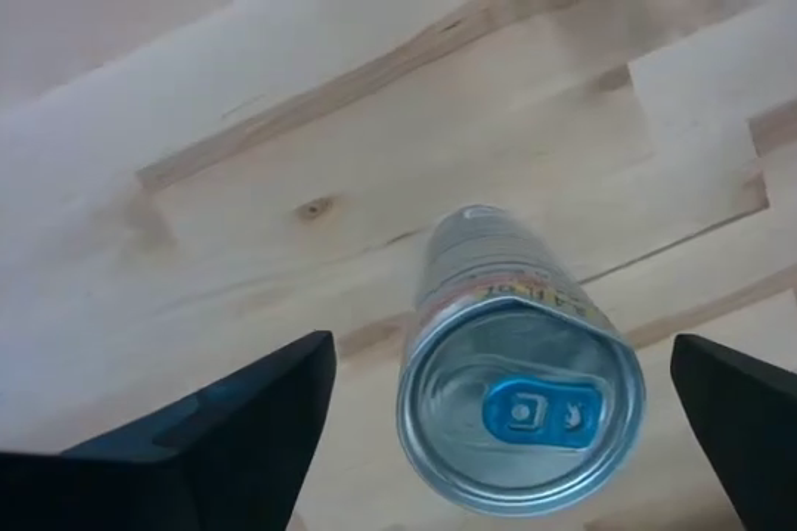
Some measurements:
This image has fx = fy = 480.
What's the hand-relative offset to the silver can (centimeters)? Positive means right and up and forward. [+0.4, -1.4, -0.1]
